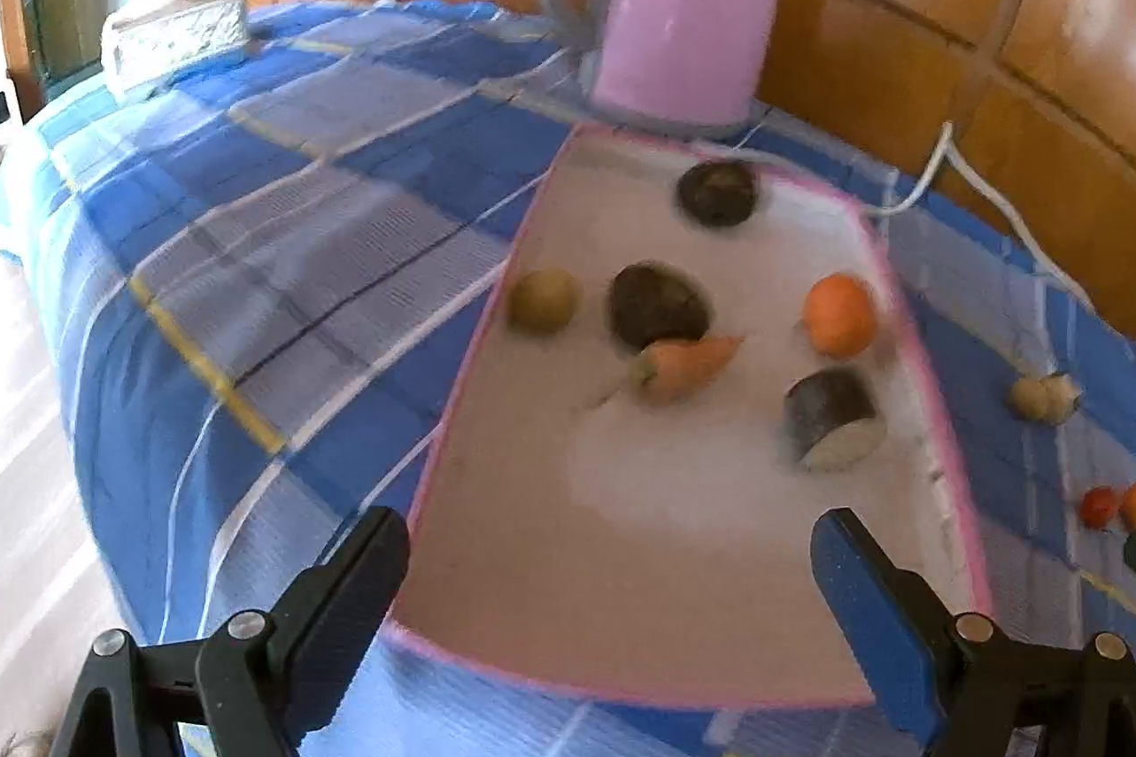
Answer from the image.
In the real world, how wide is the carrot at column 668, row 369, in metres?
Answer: About 0.021 metres.
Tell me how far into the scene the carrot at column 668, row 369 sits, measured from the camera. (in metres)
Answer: About 0.201 metres.
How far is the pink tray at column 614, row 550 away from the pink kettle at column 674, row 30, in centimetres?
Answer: About 34.7 centimetres.
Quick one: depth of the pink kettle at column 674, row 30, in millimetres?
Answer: About 340 millimetres.
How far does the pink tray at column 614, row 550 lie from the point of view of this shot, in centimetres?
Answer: About 17.1 centimetres.
